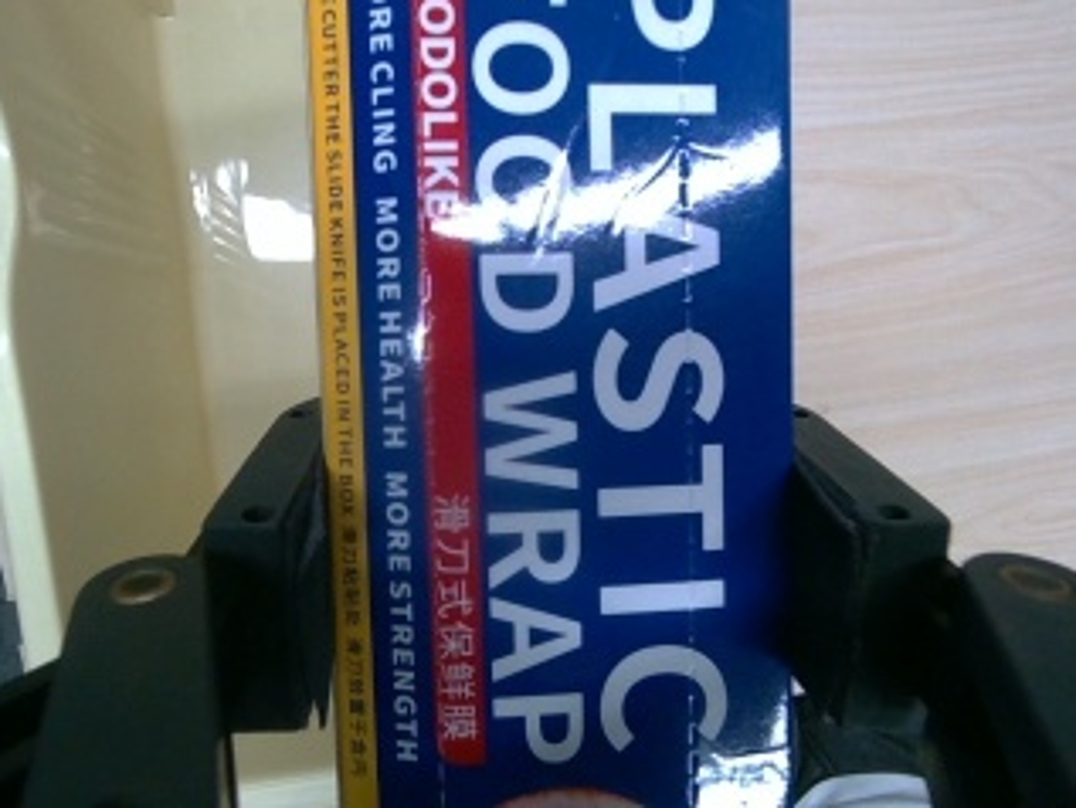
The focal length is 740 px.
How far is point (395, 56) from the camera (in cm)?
7.7
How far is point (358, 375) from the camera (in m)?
0.08
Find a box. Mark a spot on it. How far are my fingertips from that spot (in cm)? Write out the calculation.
Where the fingertips would meet: at (535, 449), depth ≈ 11.4 cm
Box: at (554, 168), depth ≈ 7.9 cm
Ahead = object depth − fingertip depth = 7.9 − 11.4 = -3.5 cm
Right of the fingertips ≈ -0.1 cm
Down from the fingertips ≈ -3.3 cm
Total distance = √(ahead² + right² + down²) = √((-3.5)² + (-0.1)² + (-3.3)²) = 4.8 cm
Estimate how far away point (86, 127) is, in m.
0.24
